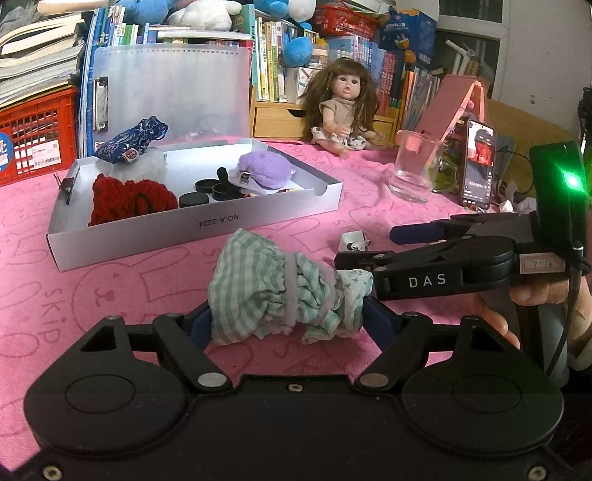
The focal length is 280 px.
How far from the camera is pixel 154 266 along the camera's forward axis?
194 millimetres

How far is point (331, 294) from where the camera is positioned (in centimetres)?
13.5

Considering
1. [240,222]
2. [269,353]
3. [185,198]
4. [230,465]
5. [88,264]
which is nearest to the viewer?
[230,465]

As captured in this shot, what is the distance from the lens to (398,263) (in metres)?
0.153

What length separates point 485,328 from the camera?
7.4 centimetres

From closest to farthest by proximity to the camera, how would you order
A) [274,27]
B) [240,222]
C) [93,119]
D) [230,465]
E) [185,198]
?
[230,465] → [240,222] → [185,198] → [93,119] → [274,27]

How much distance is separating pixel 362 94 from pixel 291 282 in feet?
1.943

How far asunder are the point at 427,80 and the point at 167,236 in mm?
934

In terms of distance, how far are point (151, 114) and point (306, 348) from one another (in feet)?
1.583

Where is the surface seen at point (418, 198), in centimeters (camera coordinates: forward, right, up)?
(39.0, 18.9, 5.4)

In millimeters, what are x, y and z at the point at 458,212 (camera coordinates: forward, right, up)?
(399, 270, 35)

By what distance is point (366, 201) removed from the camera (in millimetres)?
370

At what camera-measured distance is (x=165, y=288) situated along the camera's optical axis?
178 millimetres

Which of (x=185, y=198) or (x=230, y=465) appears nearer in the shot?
(x=230, y=465)

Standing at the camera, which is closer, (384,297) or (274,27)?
(384,297)

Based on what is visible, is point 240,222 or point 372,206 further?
point 372,206

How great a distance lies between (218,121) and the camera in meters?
0.511

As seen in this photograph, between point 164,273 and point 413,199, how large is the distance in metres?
0.352

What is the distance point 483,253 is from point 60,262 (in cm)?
29.3

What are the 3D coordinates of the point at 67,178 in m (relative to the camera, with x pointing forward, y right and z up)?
(0.244, -0.274, 0.067)

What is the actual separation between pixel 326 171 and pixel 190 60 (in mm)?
341

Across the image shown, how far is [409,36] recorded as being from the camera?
678 millimetres

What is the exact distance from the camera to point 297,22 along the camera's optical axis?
55.0 cm
